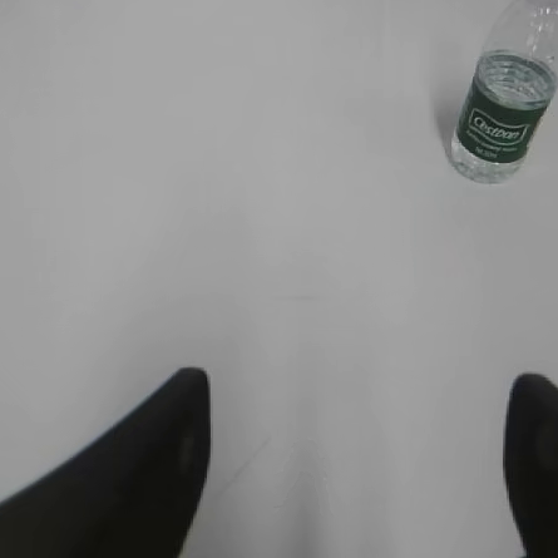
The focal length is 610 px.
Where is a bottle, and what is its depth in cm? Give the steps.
Position in the image: (524, 50)
Edges: (481, 54), (557, 80)
Size in the image = √((557 − 481)² + (80 − 54)²) = 80 px
Physical size ≈ 5.4 cm
Distance from the camera = focal length × physical size ÷ size in the image = 610 × 5.4 ÷ 80 = 41.2 cm
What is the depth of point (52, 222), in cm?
41.8
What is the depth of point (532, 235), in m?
0.45
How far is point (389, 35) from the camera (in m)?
0.61
